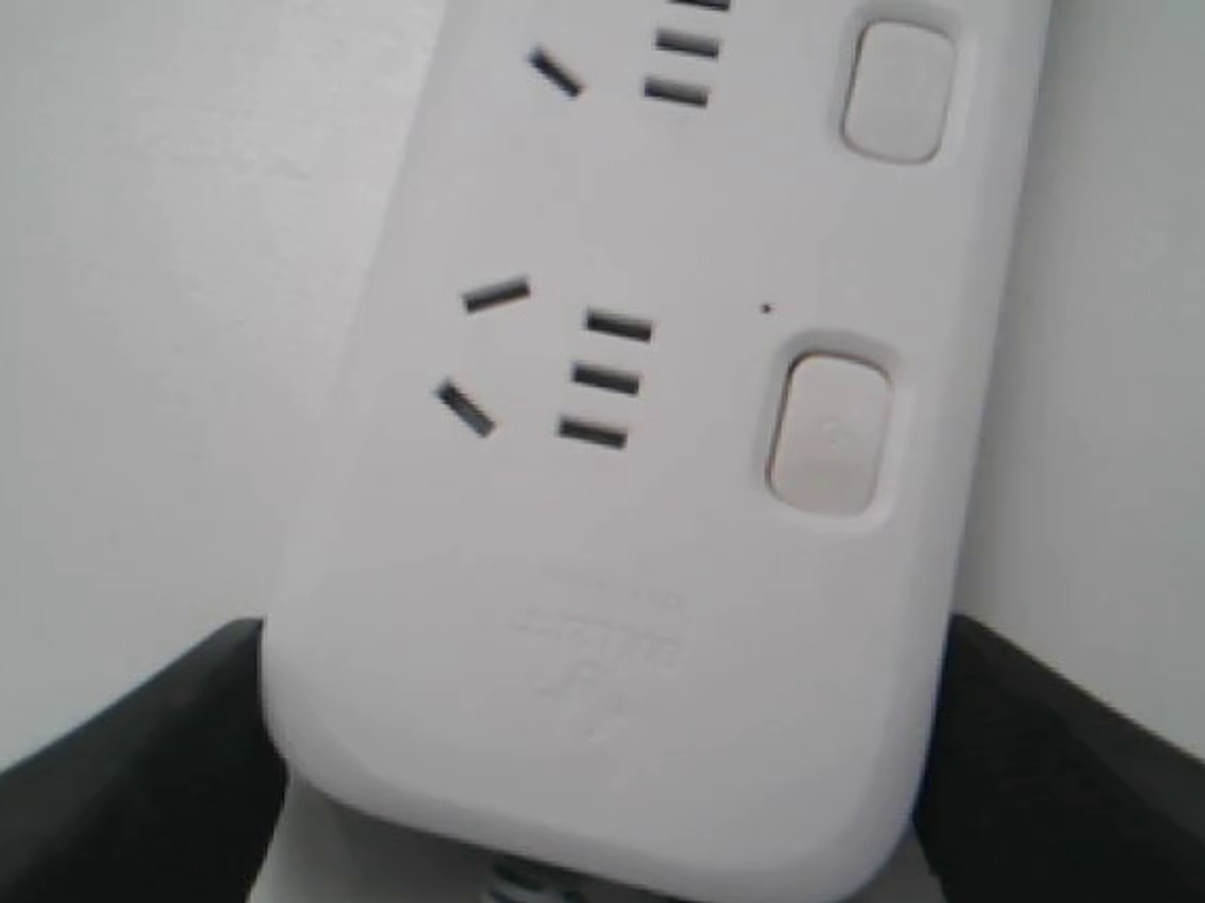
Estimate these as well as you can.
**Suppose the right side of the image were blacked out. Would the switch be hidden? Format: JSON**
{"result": "yes"}

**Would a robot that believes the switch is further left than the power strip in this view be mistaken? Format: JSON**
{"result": "yes"}

